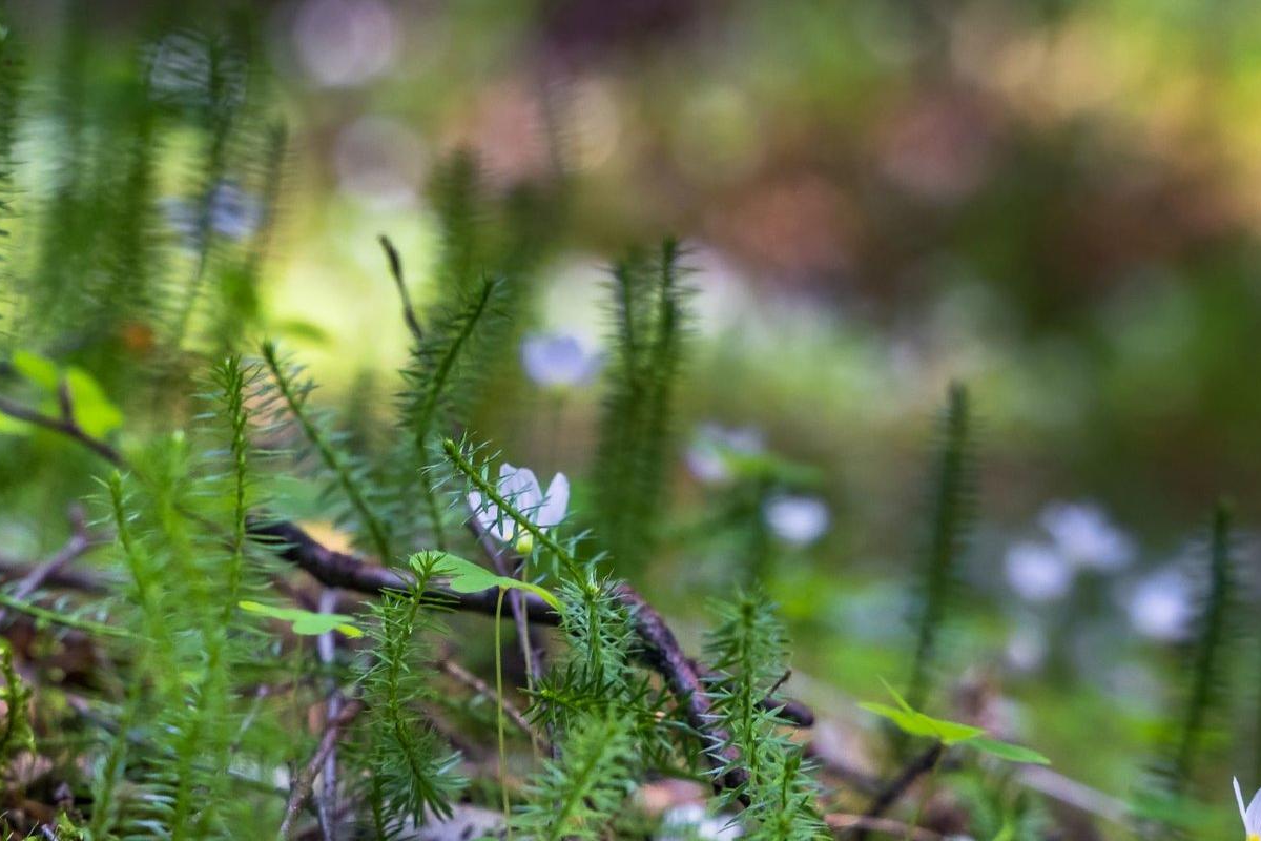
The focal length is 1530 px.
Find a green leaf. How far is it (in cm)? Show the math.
Position in the image: (475, 575)
Endpoints: (408, 557), (559, 599)
Apparent span = √((559 − 408)² + (599 − 557)²) = 157 px
Real span ≈ 2.5 cm
Depth = focal length × real span / apparent span = 1530 × 2.5 / 157 = 24.4 cm
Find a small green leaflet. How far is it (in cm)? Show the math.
Position in the image: (949, 731)
Endpoints: (862, 702), (1050, 763)
Apparent span = √((1050 − 862)² + (763 − 702)²) = 198 px
Real span ≈ 3.3 cm
Depth = focal length × real span / apparent span = 1530 × 3.3 / 198 = 25.5 cm
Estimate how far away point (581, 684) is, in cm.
24.9
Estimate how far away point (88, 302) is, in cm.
39.8
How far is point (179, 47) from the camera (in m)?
0.38
